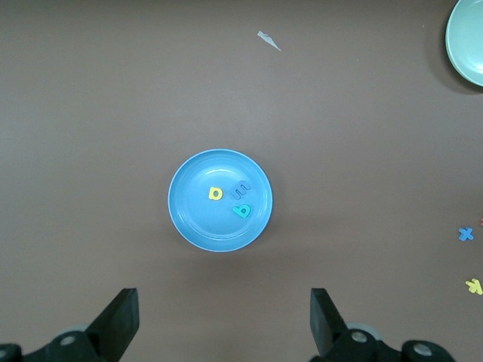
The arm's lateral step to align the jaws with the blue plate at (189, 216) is 98 mm left.
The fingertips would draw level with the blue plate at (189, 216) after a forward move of 407 mm.
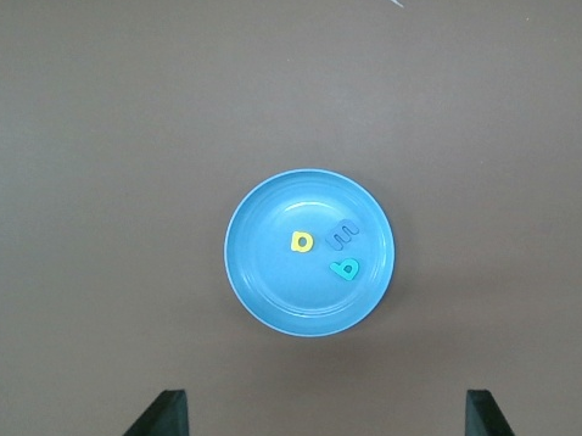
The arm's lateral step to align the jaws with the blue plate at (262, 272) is 106 mm left.
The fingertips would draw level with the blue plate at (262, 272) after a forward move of 403 mm.
